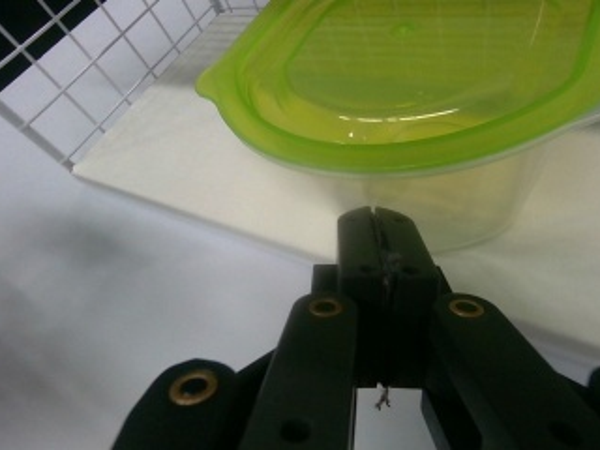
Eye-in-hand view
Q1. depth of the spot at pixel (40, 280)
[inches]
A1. 8.6 inches

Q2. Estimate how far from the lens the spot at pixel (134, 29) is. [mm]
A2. 362 millimetres

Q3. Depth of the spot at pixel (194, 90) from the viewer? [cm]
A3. 24.4 centimetres

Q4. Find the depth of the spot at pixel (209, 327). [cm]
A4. 16.5 centimetres

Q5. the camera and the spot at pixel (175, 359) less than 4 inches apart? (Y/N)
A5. N

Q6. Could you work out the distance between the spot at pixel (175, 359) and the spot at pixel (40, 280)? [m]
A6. 0.103 metres

